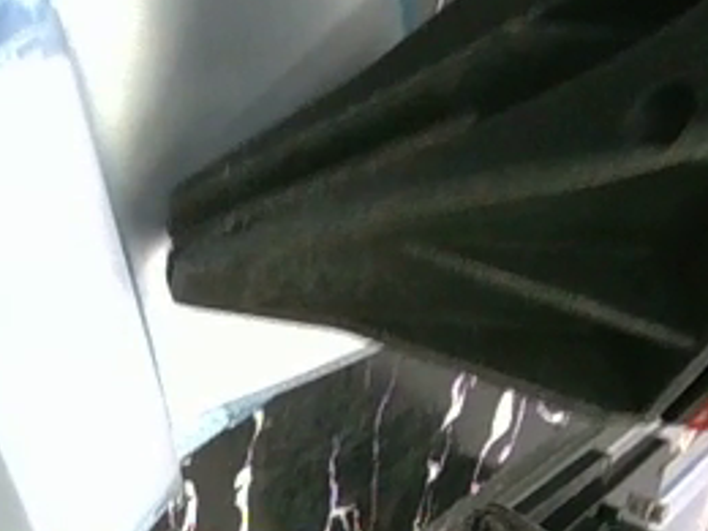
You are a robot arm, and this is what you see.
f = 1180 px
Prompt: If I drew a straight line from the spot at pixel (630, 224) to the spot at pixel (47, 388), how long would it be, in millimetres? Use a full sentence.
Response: The actual distance between the spot at pixel (630, 224) and the spot at pixel (47, 388) is close to 88 mm.

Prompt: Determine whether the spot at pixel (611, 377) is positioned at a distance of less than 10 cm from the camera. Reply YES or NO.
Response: NO.

